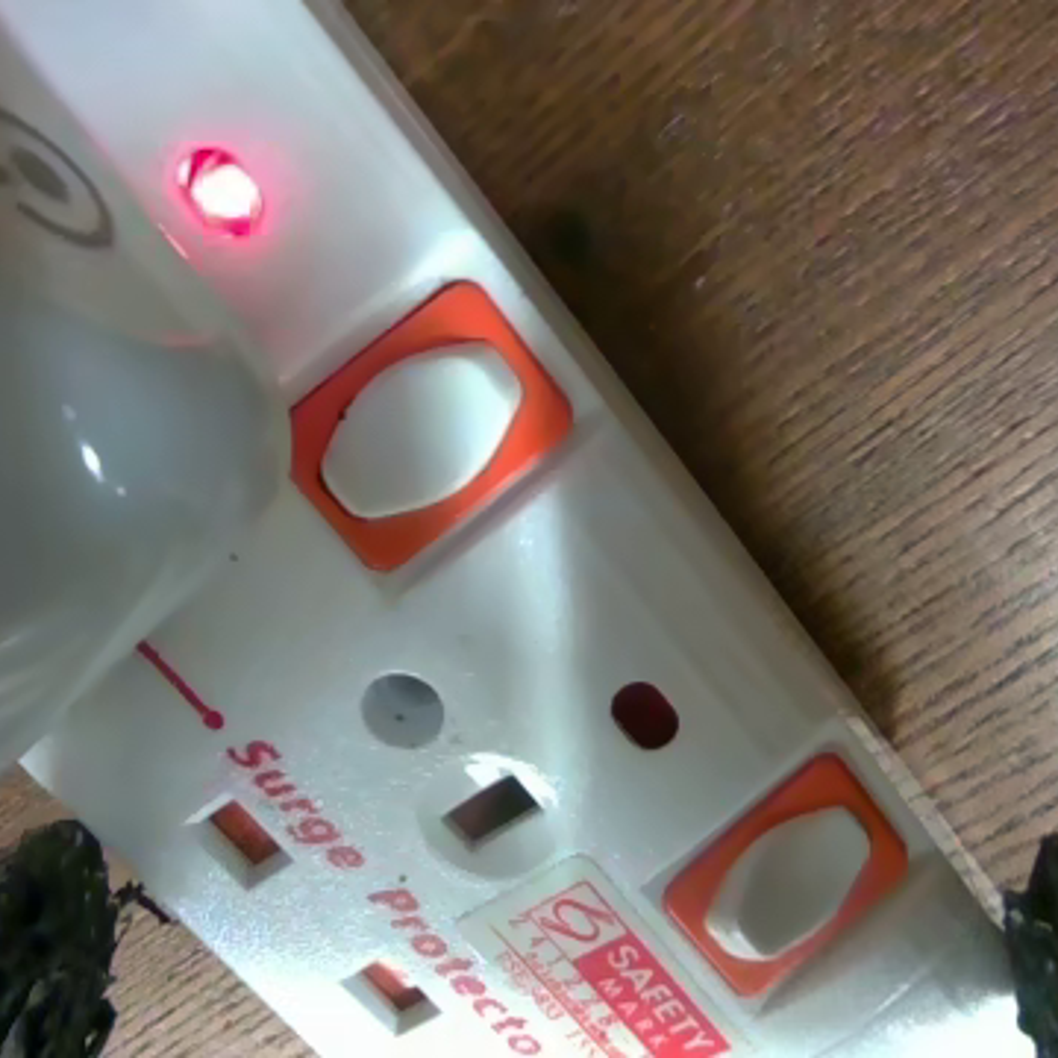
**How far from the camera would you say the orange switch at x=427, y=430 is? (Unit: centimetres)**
7.7 cm

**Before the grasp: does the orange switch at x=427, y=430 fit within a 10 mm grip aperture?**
no

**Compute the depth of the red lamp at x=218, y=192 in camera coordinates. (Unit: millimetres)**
71 mm

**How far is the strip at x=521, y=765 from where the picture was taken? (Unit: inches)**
3.4 in

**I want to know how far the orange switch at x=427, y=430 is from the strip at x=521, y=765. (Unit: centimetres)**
3.1 cm

